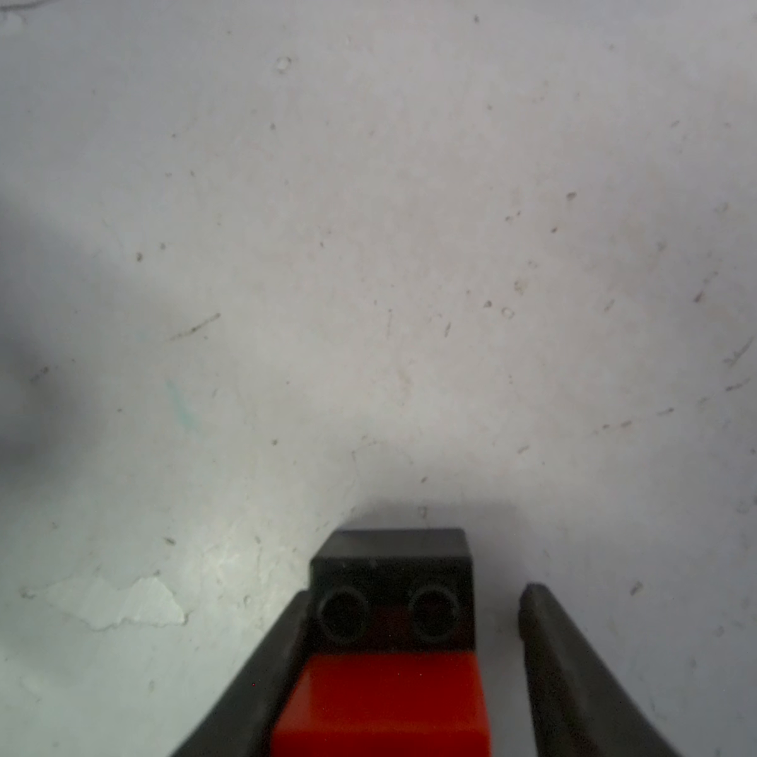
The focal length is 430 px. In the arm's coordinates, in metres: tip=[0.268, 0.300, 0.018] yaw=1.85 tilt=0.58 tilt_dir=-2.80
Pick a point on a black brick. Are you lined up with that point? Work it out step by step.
Black brick: at (393, 591)
Going straight down, the gripper lands at: (418, 612)
Gap right in the picture ≈ -0.005 m
Gap up in the picture ≈ 0.010 m
Picture right, in the arm's axes = (cos(yaw), sin(yaw)) = (cos(1.85), sin(1.85)) = (-0.276, 0.961)
Picture up, in the arm's axes = (-sin(yaw), cos(yaw)) = (-0.961, -0.276)
Move = gap right · picture right + gap up · picture up = -0.005 · (-0.276, 0.961) + 0.010 · (-0.961, -0.276) = (-0.008, -0.008) m
Goal = tip + move = (0.268, 0.300) + (-0.008, -0.008) = (0.260, 0.292) m
Length of the move = √((-0.008)² + (-0.008)²) = 0.011 m
Lined up (within 0.02 m)? 0.011 < 0.02, so yes
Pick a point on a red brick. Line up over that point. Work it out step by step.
Red brick: at (381, 704)
Going straight down, the gripper lands at: (418, 612)
Gap right in the picture ≈ -0.005 m
Gap up in the picture ≈ -0.002 m
Picture right, in the arm's axes = (cos(yaw), sin(yaw)) = (cos(1.85), sin(1.85)) = (-0.276, 0.961)
Picture up, in the arm's axes = (-sin(yaw), cos(yaw)) = (-0.961, -0.276)
Move = gap right · picture right + gap up · picture up = -0.005 · (-0.276, 0.961) + (-0.002) · (-0.961, -0.276) = (0.003, -0.004) m
Goal = tip + move = (0.268, 0.300) + (0.003, -0.004) = (0.271, 0.296) m
Length of the move = √(0.003² + (-0.004)²) = 0.005 m
Lined up to begin with (within 0.02 m)? 0.005 < 0.02, so yes
